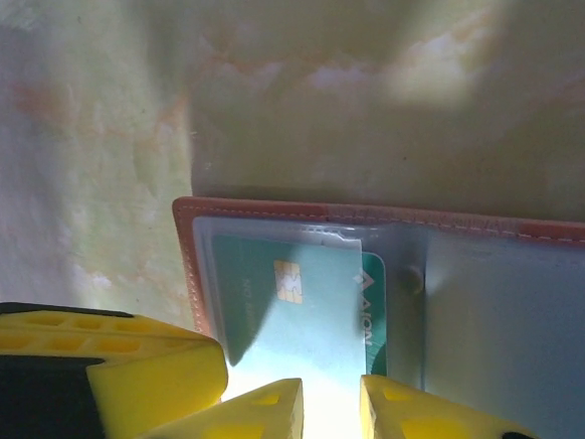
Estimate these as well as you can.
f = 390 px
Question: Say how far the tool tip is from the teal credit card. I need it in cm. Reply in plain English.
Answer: The straight-line distance between the gripper tips and the teal credit card is 2.5 cm.

